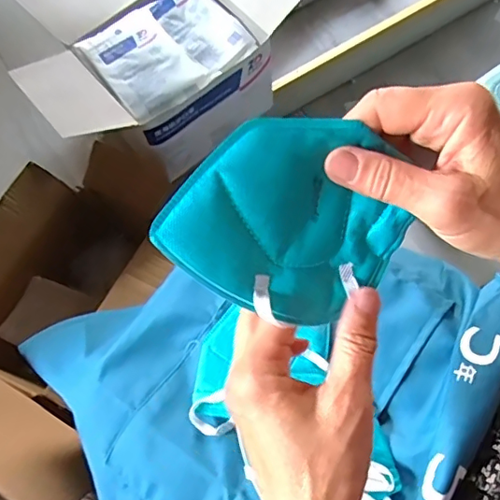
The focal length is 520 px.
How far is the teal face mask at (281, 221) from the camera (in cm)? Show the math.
Opposite edges: (369, 127), (227, 299)
Real span ≈ 11.1 cm
Span in the image = √((369 - 227)² + (299 - 127)²) = 223 px
Depth = focal length · real span / span in the image = 520 · 11.1 / 223 = 25.9 cm
